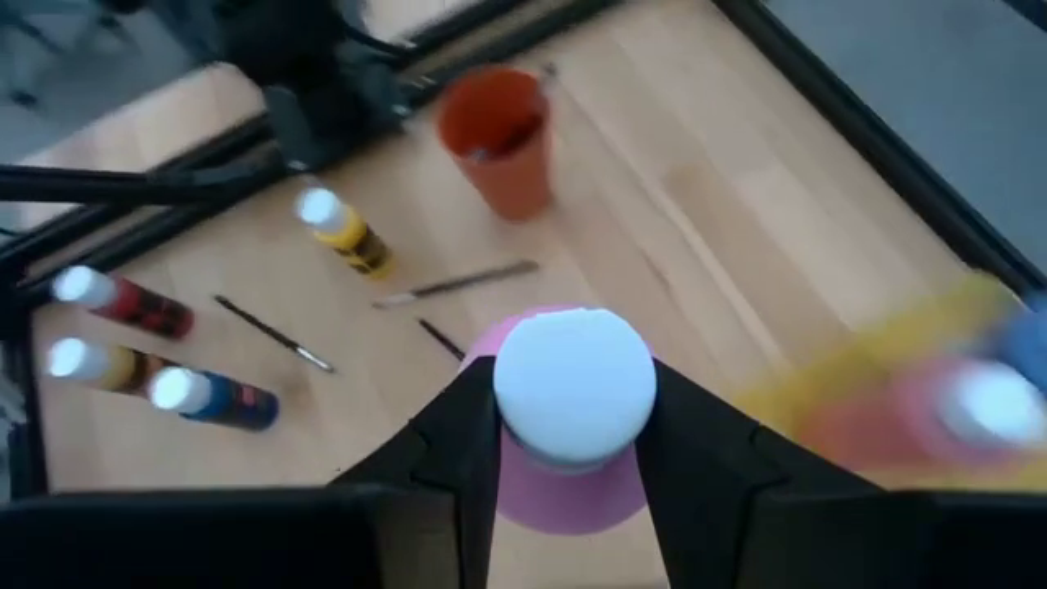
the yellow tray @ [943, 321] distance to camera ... 36.8 cm.
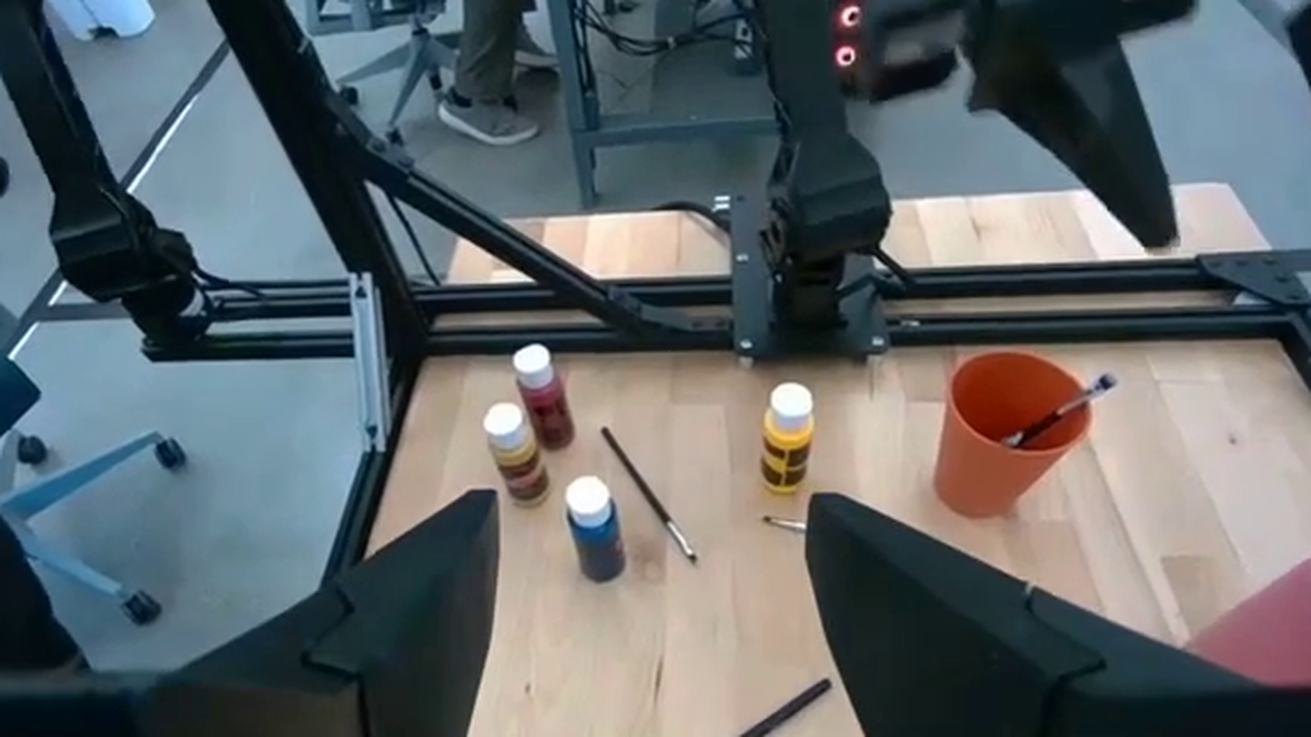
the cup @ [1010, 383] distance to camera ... 49.1 cm.
